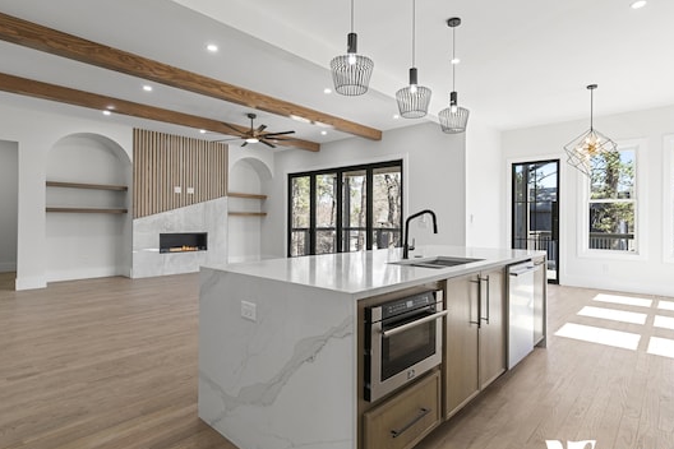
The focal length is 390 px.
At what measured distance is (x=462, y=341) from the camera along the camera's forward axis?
2.24 metres

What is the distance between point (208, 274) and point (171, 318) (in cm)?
267

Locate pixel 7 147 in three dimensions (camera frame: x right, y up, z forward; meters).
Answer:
(-7.00, 1.64, 8.34)

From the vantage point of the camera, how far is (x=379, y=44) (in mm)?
3861

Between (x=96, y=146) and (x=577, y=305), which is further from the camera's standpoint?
(x=96, y=146)

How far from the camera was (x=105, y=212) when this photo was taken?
7.45 m

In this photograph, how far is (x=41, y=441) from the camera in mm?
2042

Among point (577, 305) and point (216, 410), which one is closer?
point (216, 410)

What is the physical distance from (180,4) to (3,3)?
1.56 metres

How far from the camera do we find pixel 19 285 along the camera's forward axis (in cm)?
620

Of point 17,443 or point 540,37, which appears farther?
point 540,37

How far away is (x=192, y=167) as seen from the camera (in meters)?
8.38

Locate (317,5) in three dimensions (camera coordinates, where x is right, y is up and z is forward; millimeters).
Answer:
(-162, 1811, 3187)

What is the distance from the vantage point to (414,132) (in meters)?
7.11

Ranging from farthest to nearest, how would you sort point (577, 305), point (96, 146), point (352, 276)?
point (96, 146)
point (577, 305)
point (352, 276)

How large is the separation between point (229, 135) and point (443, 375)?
285 inches

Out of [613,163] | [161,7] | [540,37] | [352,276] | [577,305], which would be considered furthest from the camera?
[613,163]

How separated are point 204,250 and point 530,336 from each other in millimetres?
7032

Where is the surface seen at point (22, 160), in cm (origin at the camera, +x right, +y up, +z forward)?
(-502, 103, 626)

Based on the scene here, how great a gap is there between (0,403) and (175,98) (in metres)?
4.44

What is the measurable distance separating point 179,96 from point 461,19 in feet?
13.2

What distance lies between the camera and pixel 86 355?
3280mm

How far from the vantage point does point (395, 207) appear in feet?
25.0
